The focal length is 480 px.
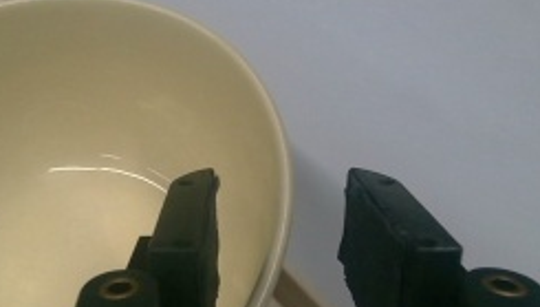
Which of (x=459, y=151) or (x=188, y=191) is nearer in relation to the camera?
(x=188, y=191)

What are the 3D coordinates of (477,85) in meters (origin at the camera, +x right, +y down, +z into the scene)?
(0.086, -0.028, 0.208)

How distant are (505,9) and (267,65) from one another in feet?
0.384

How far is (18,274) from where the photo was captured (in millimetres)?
148

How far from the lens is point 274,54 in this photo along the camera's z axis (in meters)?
0.216

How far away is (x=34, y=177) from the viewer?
0.164m

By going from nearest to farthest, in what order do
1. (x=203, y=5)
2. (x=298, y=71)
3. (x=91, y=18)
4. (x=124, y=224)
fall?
(x=91, y=18)
(x=124, y=224)
(x=298, y=71)
(x=203, y=5)

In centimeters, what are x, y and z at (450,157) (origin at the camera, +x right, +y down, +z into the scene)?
(6.8, 0.2, 18.7)

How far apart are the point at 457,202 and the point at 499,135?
0.037 metres

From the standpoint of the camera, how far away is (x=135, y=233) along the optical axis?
0.524ft

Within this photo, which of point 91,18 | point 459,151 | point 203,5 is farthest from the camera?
point 203,5

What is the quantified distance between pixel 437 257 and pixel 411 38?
6.69 inches

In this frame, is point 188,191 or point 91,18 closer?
point 188,191

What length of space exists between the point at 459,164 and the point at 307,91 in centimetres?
6.6

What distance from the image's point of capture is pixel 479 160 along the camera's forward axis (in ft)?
0.612

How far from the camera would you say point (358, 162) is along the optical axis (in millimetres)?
184

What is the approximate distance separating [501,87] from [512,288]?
15.8cm

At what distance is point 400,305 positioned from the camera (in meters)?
0.073

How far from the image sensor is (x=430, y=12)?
0.764ft

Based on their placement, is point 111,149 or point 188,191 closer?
point 188,191

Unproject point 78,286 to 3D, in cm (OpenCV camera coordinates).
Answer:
(-6.2, 4.3, 14.9)

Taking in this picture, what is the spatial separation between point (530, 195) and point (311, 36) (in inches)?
4.36

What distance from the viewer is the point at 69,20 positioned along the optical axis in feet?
0.457
